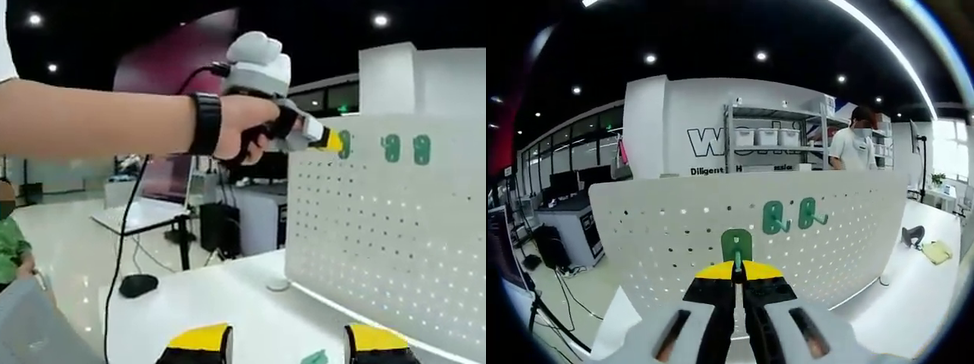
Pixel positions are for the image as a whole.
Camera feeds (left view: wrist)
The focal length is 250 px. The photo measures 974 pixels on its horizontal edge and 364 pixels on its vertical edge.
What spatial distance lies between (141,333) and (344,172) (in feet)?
1.507

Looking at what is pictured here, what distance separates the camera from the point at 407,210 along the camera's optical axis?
31.5 cm

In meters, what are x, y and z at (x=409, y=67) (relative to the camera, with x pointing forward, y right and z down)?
(2.070, 1.701, -1.324)

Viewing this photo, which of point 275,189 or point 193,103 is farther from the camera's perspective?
point 275,189

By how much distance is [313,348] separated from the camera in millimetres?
317

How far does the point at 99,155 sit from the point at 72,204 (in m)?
6.048

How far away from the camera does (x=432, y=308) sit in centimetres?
26.2

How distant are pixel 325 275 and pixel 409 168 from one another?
10.58 inches

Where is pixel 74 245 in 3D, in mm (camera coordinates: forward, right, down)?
(2858, -2410, 785)

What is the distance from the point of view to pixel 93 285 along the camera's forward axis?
6.249 feet

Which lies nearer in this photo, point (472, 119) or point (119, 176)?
point (472, 119)

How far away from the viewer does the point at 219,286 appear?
21.59 inches

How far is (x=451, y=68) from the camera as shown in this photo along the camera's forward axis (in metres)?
1.829

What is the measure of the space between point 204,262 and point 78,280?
4.581 ft

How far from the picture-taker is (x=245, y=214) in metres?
2.670

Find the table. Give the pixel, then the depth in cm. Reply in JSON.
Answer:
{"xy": [260, 308], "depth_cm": 44.8}

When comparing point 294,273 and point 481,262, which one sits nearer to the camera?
point 481,262

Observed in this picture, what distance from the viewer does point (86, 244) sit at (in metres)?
2.922
